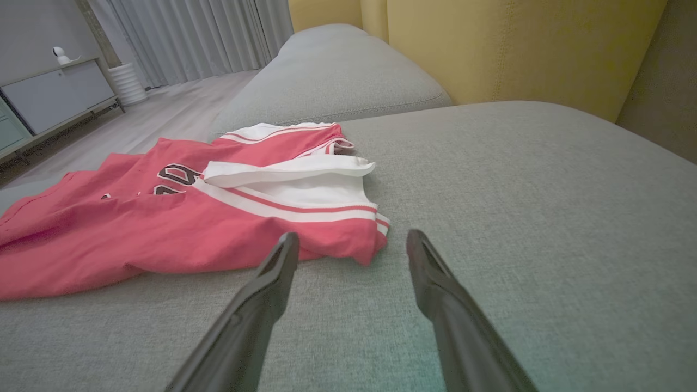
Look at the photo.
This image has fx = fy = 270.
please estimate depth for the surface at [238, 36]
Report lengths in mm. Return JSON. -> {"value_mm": 3043}
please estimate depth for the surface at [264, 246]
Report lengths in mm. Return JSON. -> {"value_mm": 170}
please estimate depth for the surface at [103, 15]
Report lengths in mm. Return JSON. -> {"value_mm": 2640}
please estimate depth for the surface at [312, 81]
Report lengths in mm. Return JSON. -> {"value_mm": 631}
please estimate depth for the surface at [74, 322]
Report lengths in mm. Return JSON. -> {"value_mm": 163}
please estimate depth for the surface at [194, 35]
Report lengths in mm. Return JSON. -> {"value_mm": 3012}
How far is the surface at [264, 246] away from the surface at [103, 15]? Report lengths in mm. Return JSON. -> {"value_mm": 4140}
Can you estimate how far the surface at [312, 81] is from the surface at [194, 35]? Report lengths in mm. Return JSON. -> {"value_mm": 3423}
